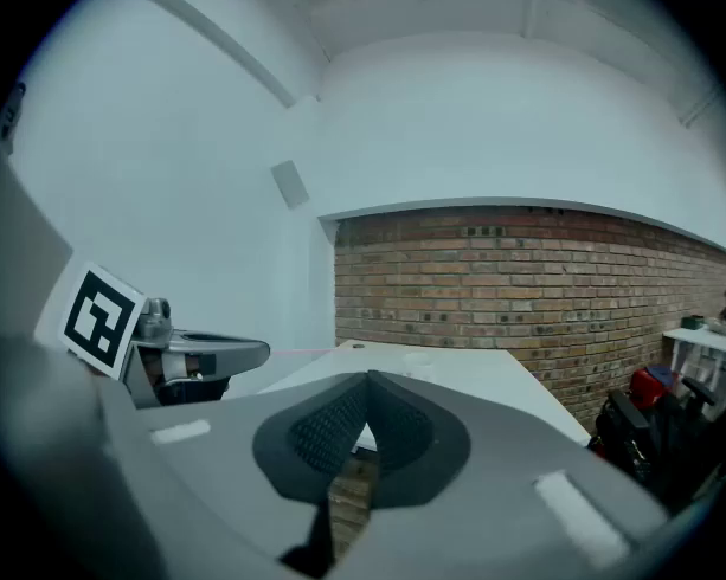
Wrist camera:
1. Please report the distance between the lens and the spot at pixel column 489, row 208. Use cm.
70.6
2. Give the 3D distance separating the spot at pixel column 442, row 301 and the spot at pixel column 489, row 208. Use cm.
51.1
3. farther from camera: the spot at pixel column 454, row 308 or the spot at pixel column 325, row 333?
spot at pixel column 325, row 333
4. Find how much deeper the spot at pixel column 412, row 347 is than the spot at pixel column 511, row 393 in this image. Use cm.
45.9
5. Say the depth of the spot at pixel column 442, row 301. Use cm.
80.0
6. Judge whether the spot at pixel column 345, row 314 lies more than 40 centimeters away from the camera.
yep
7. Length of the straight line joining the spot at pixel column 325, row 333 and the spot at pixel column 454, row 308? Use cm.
66.8
